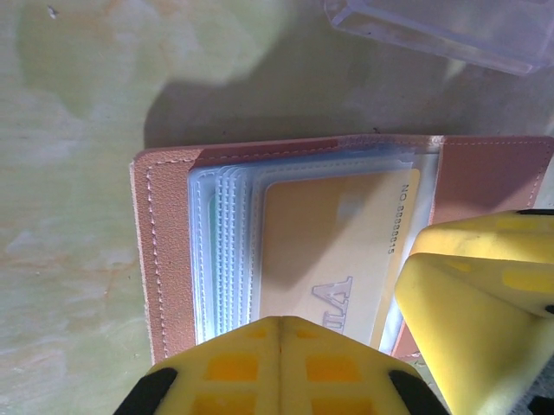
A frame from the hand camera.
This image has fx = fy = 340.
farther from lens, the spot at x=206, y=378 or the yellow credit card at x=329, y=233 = the yellow credit card at x=329, y=233
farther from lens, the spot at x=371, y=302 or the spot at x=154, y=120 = the spot at x=371, y=302
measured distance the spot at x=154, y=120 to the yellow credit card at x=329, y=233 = 5.5cm
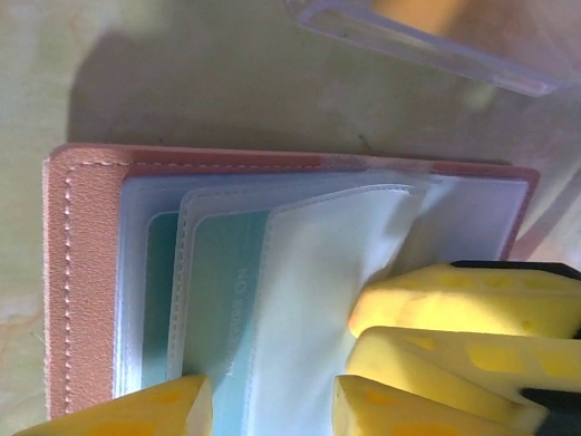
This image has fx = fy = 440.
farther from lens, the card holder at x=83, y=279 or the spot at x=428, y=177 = the spot at x=428, y=177
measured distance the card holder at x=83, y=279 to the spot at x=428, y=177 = 9.4cm
